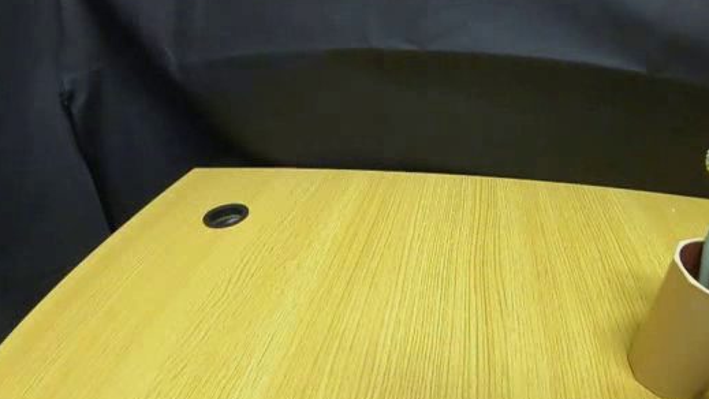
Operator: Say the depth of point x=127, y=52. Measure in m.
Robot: Looks like 0.568 metres.
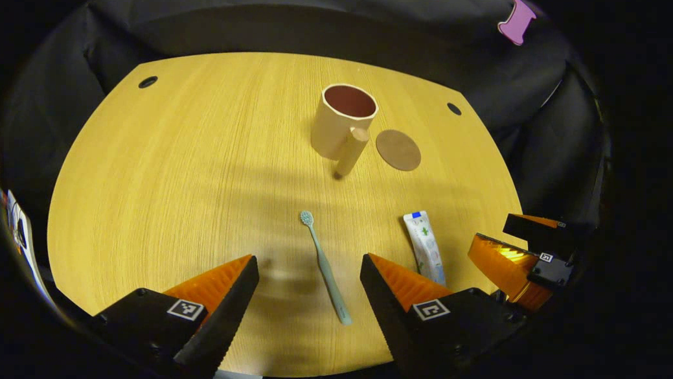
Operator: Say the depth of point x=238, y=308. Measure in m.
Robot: Looks like 0.093 metres.
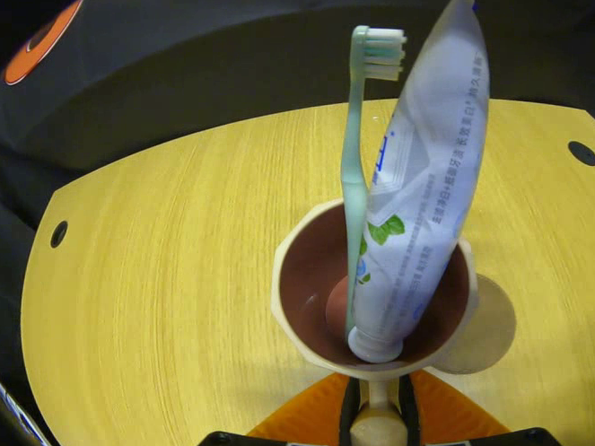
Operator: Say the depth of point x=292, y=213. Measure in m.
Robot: Looks like 0.266 metres.
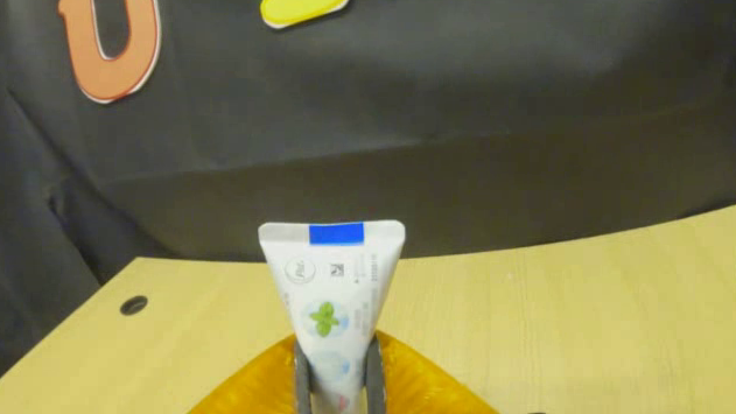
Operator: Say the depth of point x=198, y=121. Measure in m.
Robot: Looks like 0.454 metres.
